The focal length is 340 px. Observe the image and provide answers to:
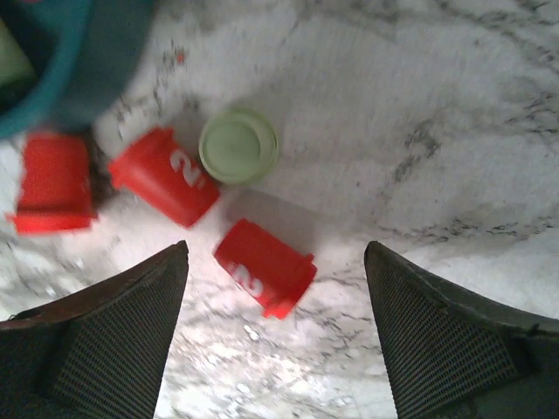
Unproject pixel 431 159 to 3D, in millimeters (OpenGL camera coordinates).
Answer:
(74, 26, -170)

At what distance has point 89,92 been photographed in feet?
0.428

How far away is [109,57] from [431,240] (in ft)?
0.553

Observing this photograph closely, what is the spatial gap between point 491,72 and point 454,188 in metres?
0.057

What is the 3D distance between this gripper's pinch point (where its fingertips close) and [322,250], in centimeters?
4.0

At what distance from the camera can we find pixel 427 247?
17.7cm

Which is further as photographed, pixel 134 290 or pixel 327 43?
pixel 327 43

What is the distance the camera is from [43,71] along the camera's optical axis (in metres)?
0.162

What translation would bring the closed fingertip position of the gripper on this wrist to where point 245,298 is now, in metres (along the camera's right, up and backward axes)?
(-0.013, -0.028, -0.034)

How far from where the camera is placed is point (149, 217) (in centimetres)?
17.7

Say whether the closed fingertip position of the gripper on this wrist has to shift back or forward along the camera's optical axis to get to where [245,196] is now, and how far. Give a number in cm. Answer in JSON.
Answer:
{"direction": "forward", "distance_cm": 2.5}

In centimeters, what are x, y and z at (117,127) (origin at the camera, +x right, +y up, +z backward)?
(-8.2, 4.2, -17.0)

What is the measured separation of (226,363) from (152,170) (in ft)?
0.374

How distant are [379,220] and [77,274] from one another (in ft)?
0.533

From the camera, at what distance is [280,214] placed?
0.175 m

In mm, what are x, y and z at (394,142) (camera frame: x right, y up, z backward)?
(56, 34, -169)

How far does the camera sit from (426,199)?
6.81 inches

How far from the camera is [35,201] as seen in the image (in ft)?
0.470

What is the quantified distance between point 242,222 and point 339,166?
5.6 centimetres

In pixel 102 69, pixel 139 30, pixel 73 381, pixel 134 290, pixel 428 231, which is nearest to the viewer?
pixel 73 381

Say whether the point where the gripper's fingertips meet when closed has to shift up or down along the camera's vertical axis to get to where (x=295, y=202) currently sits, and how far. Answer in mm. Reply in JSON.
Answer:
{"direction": "up", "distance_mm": 22}

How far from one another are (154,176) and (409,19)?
0.137 metres

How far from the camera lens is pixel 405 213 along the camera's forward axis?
174mm

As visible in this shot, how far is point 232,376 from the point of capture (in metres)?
0.191

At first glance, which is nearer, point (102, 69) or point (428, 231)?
point (102, 69)

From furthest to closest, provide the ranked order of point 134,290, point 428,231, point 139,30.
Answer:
point 428,231
point 139,30
point 134,290
